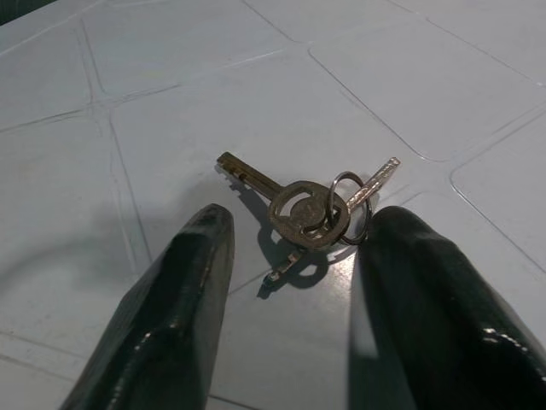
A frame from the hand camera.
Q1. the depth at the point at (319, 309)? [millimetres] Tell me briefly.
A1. The distance from the camera to the point at (319, 309) is 98 millimetres.

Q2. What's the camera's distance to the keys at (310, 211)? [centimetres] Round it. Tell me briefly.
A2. Measured from the camera, the keys at (310, 211) is 10 centimetres away.

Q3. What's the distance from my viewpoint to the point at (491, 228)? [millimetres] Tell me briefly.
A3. The point at (491, 228) appears at a camera distance of 120 millimetres.

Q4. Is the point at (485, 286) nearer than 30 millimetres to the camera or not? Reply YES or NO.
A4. NO

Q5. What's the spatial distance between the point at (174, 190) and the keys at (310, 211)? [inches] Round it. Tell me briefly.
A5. Straight-line distance, the point at (174, 190) to the keys at (310, 211): 2 inches.

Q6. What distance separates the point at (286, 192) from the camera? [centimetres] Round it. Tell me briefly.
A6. The camera sees the point at (286, 192) at a depth of 11 centimetres.

